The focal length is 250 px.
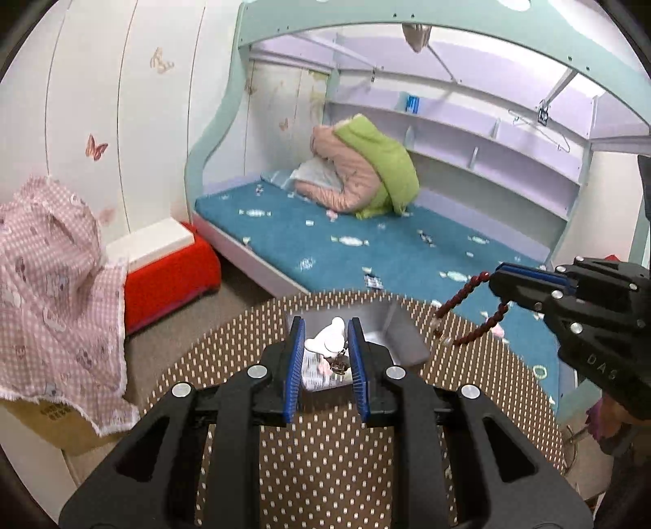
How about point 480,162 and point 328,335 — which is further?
point 480,162

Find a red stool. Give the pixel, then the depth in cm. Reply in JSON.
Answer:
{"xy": [167, 277], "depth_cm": 98.9}

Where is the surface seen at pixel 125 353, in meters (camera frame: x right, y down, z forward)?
(-0.966, 0.441, 0.854)

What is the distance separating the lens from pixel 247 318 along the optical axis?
33.6 centimetres

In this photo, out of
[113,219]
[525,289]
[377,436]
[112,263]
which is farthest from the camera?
[113,219]

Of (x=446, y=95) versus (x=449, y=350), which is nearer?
(x=449, y=350)

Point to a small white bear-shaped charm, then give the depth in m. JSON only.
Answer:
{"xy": [328, 341], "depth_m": 0.122}

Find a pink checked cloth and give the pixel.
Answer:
(53, 285)

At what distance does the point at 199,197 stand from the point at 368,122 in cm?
107.9

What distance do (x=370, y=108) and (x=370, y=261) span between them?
1238mm

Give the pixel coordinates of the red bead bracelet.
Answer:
(465, 293)

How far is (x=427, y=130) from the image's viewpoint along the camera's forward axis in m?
1.38

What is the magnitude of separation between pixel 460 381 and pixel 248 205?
1.28 metres

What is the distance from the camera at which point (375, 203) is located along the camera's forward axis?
133.2 cm

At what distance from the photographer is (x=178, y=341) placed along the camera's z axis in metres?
1.00

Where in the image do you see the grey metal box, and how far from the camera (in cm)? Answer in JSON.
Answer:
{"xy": [401, 330], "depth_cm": 29.5}

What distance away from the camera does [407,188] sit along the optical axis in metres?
1.33

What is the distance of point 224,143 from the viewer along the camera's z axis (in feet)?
4.17

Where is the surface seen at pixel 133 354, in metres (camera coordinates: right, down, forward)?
(-0.917, 0.443, 0.864)

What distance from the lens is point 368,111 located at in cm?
156.3

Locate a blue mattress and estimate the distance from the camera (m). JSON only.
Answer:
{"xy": [387, 248], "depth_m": 1.114}

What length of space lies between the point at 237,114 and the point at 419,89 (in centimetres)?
120.3

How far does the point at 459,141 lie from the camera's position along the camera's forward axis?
1.28 m
